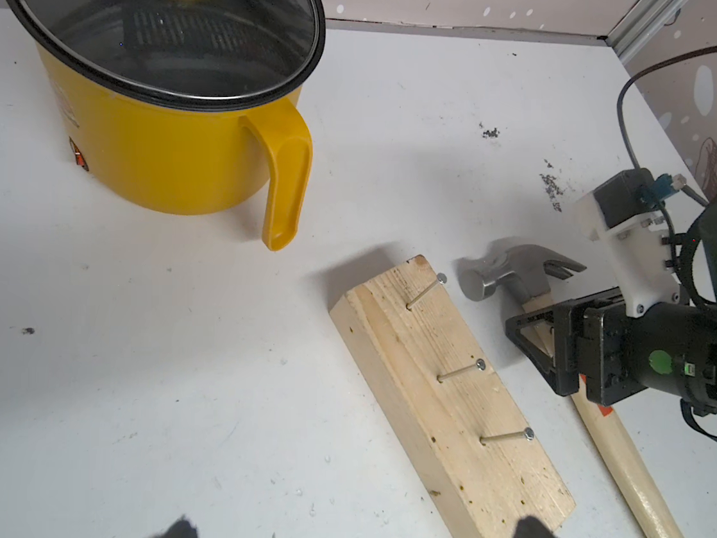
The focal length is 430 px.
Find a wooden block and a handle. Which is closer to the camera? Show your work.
Wooden block: at (495, 483), depth ~ 28.9 cm
Handle: at (277, 125), depth ~ 24.1 cm
Depths: 24.1 < 28.9
Closer: handle
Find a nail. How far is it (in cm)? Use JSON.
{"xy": [517, 435], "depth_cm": 27.1}
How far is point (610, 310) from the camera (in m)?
0.29
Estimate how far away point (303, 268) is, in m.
0.35
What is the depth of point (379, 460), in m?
0.31
